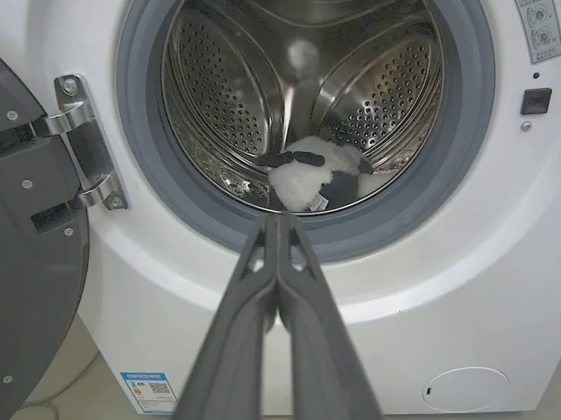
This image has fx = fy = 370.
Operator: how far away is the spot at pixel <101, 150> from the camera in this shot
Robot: 36.4 cm, roughly.
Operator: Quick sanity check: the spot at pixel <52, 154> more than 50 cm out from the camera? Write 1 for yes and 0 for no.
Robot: 0
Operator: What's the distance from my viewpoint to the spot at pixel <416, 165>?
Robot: About 39.2 cm from the camera.
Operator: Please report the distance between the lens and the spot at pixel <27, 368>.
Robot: Depth: 35.4 cm.
